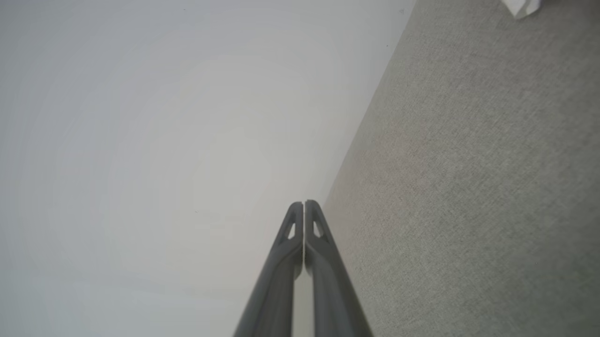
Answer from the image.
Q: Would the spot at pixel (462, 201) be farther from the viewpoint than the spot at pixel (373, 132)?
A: No
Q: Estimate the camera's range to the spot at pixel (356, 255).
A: Around 11.3 inches
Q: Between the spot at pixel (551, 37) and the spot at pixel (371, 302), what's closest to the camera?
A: The spot at pixel (551, 37)
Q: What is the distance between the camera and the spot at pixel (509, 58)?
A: Around 5.9 inches
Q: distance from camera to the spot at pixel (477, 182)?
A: Around 6.2 inches
